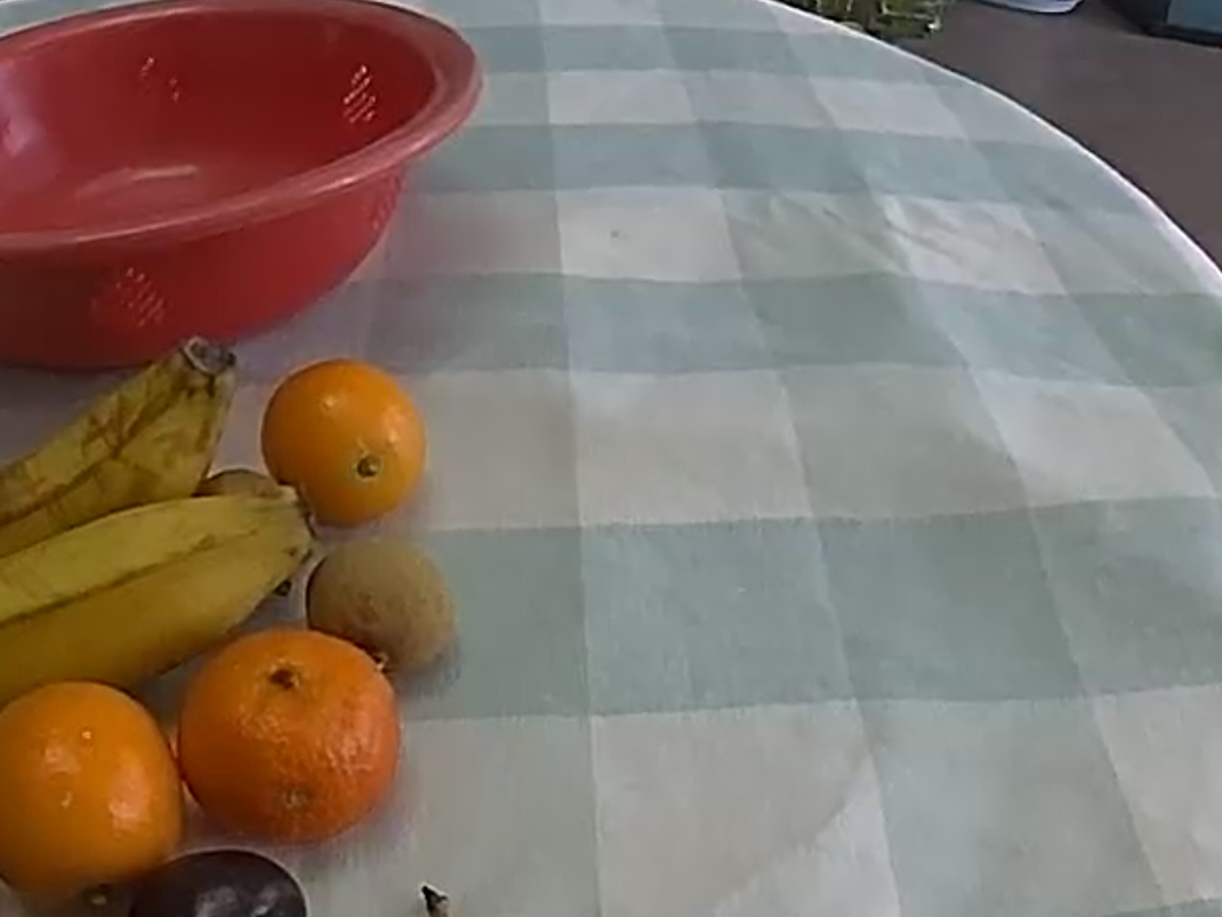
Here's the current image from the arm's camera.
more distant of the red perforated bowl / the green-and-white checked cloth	the red perforated bowl
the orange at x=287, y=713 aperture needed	3.8 centimetres
